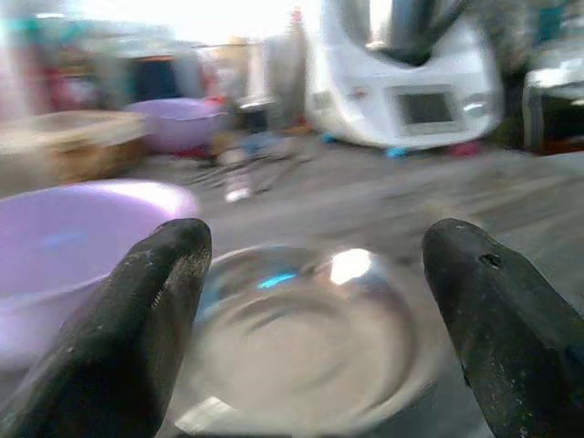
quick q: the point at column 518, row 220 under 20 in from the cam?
Yes.

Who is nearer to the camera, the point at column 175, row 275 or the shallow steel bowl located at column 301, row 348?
The point at column 175, row 275.

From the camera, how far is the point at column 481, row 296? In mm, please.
71 mm.

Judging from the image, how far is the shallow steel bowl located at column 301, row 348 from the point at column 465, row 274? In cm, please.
14.2 cm.

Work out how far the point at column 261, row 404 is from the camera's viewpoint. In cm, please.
16.9 cm.

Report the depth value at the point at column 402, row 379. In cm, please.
17.5 cm.

